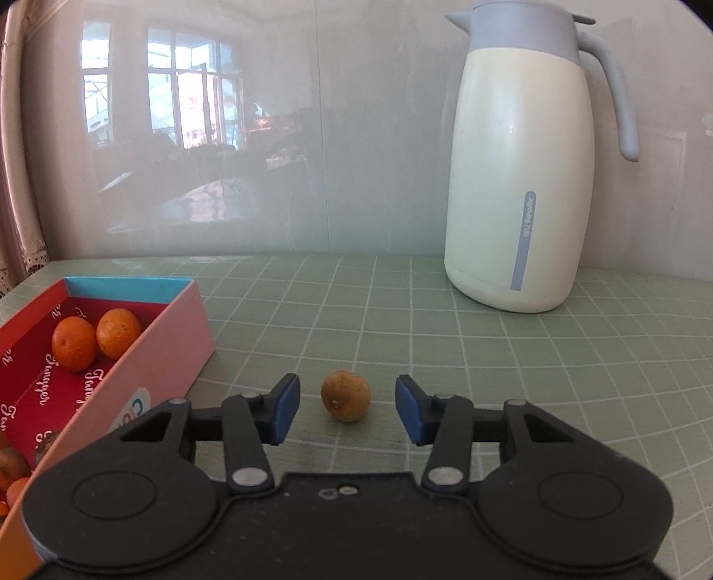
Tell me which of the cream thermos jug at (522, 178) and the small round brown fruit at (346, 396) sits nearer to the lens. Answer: the small round brown fruit
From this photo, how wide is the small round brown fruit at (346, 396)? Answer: 0.026 metres
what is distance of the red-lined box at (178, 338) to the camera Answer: 0.182 metres
